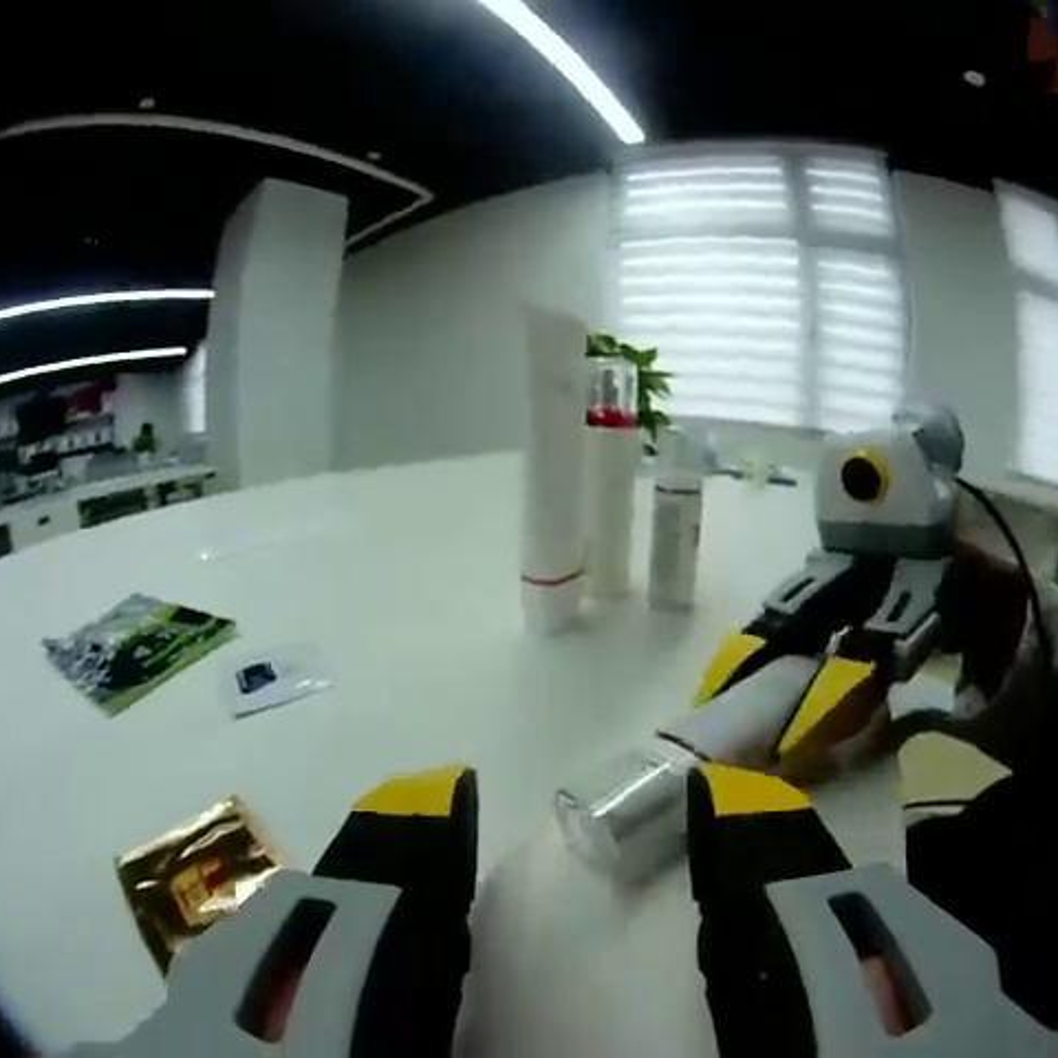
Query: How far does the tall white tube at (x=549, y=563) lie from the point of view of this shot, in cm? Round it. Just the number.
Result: 27
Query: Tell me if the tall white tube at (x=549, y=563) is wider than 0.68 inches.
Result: yep
